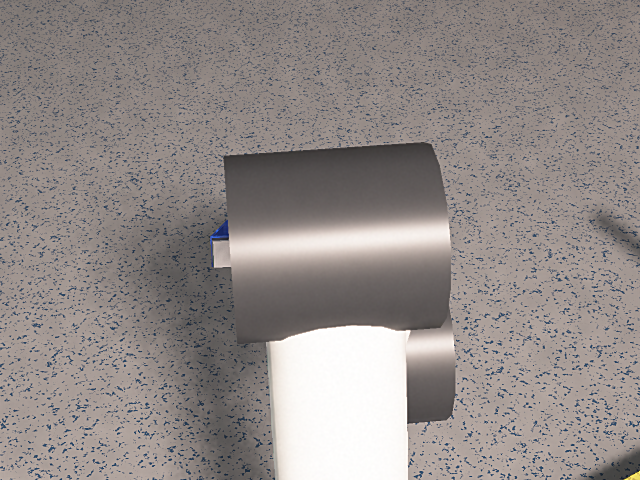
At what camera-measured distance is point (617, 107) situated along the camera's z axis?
135.6 cm

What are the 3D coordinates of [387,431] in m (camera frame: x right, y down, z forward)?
(0.026, 0.075, 0.436)

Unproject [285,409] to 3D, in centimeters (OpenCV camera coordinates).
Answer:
(-1.3, 6.6, 43.5)

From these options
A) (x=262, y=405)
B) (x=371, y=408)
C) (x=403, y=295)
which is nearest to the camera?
(x=403, y=295)

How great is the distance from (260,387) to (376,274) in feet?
1.816

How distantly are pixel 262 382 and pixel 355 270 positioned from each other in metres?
0.559

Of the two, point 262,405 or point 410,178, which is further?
point 262,405

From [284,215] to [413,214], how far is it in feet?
0.150

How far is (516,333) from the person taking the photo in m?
0.989

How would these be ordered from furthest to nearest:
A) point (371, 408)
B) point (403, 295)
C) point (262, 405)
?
point (262, 405)
point (371, 408)
point (403, 295)

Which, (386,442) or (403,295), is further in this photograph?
(386,442)

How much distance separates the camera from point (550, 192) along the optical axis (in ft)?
3.908

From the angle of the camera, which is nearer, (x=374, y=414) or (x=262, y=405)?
(x=374, y=414)

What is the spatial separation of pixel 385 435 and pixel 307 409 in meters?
0.033

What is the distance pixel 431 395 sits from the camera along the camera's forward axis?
0.485 m

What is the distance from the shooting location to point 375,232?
1.294ft

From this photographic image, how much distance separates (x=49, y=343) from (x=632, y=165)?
0.658 meters

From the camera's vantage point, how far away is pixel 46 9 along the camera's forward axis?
1668mm

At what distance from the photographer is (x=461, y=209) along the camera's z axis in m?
1.166

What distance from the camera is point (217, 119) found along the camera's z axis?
135.2cm

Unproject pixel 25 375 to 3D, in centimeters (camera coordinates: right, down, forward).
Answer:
(-25.1, 11.6, 95.4)

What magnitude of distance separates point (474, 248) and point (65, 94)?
60.2 centimetres

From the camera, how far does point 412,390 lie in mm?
484
